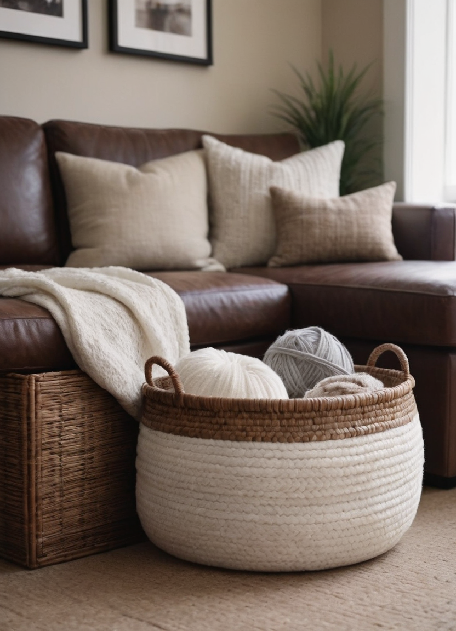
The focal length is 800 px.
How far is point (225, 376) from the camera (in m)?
1.54
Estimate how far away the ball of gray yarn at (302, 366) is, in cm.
177.6
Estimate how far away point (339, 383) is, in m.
1.57
